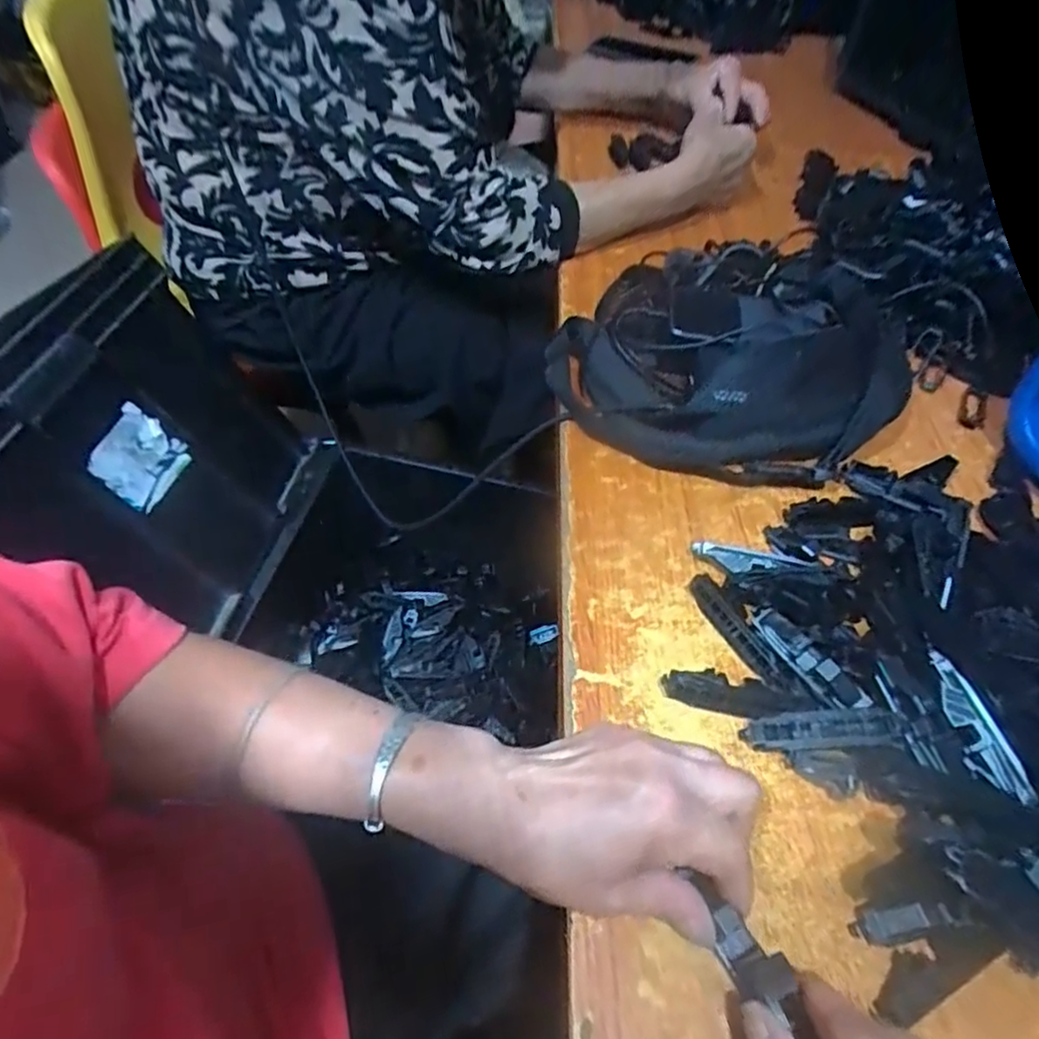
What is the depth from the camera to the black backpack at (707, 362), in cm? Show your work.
Edge pixels: (546, 371), (912, 383)
Real span across the line of sight ≈ 29.2 cm
Span in pixels = √((912 − 546)² + (383 − 371)²) = 366 px
Focal length ≈ 660 px
Distance from the camera = focal length × real span ÷ span in pixels = 660 × 29.2 ÷ 366 = 52.7 cm
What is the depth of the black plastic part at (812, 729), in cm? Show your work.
Edge pixels: (740, 734), (902, 725)
Real span across the line of sight ≈ 8.9 cm
Span in pixels = √((902 − 740)² + (734 − 725)²) = 162 px
Distance from the camera = focal length × real span ÷ span in pixels = 660 × 8.9 ÷ 162 = 36.3 cm
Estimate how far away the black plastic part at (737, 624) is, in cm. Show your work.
Edge pixels: (692, 578), (785, 687)
Real span across the line of sight ≈ 8.8 cm
Span in pixels = √((785 − 692)² + (687 − 578)²) = 143 px
Distance from the camera = focal length × real span ÷ span in pixels = 660 × 8.8 ÷ 143 = 40.6 cm
